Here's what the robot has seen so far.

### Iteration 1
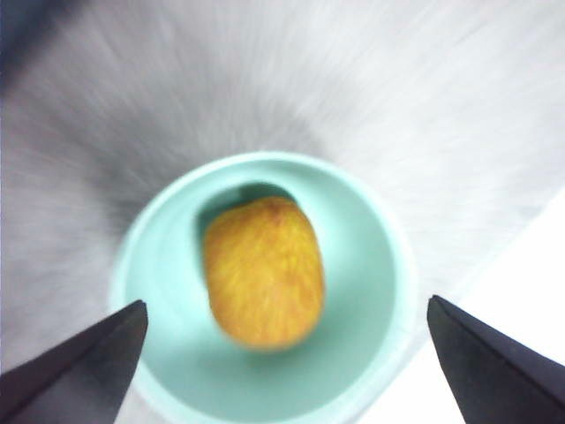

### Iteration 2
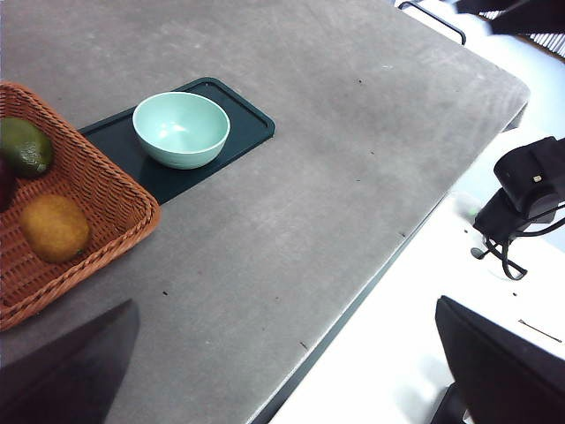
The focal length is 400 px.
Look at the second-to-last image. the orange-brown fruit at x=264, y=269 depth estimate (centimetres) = 17
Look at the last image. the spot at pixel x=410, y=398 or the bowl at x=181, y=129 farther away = bowl at x=181, y=129

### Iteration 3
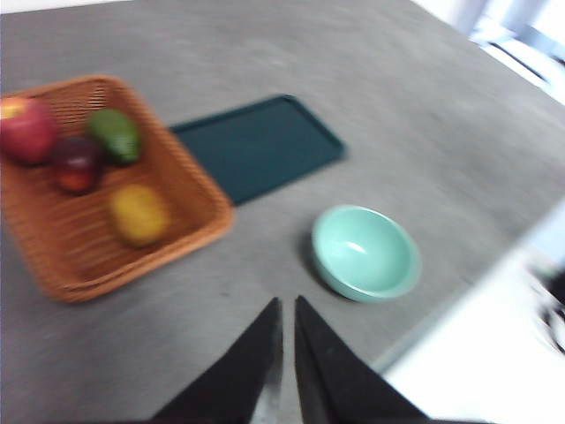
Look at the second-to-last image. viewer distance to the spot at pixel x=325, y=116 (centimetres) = 68
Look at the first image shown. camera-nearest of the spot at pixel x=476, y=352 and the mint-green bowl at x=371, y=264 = spot at pixel x=476, y=352
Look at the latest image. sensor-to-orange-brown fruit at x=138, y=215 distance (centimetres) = 42
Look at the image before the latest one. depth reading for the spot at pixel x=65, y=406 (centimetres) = 9
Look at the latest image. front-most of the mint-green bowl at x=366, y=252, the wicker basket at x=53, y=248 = wicker basket
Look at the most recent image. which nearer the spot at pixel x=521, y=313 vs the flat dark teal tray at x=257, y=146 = spot at pixel x=521, y=313
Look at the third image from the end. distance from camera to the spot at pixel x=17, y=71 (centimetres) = 18
